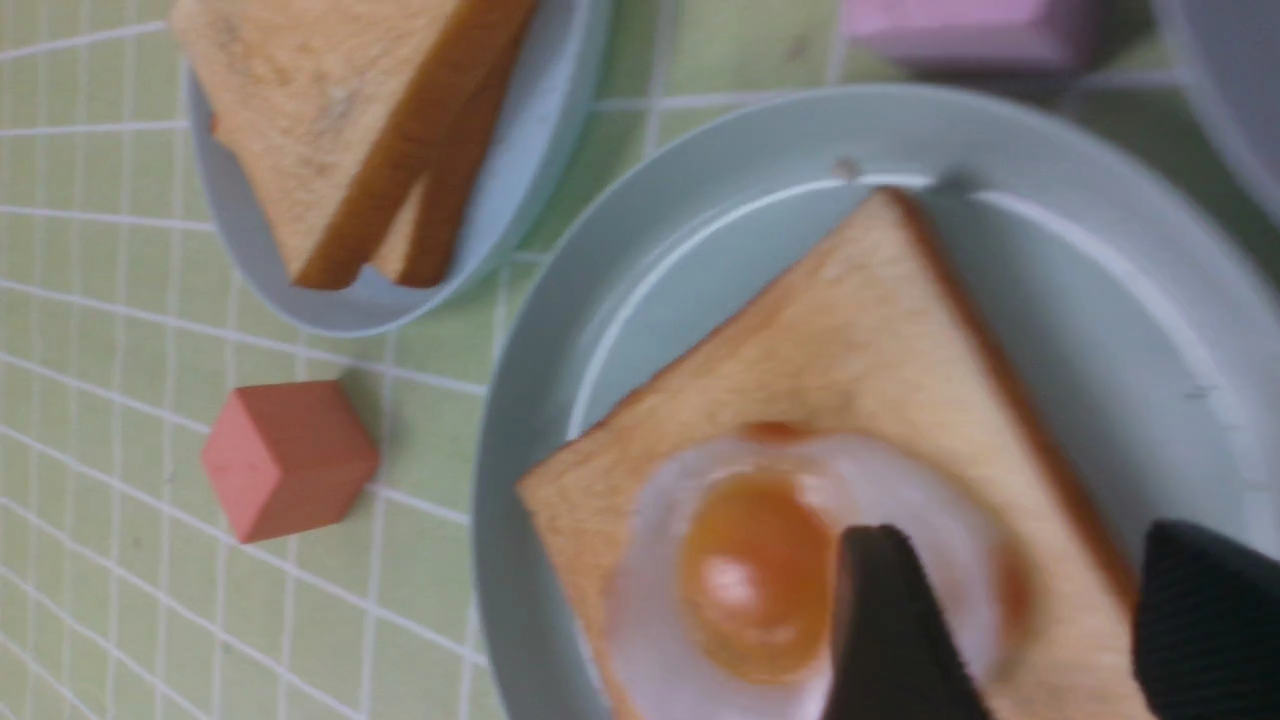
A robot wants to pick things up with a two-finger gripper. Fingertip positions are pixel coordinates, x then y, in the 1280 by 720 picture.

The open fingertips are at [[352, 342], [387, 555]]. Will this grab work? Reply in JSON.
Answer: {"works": false, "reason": "slips"}

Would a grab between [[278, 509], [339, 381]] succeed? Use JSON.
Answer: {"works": true}

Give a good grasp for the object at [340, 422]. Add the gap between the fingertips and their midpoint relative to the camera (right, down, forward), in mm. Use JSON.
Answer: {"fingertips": [[287, 544], [343, 369]], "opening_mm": 72, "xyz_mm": [-116, 28, 307]}

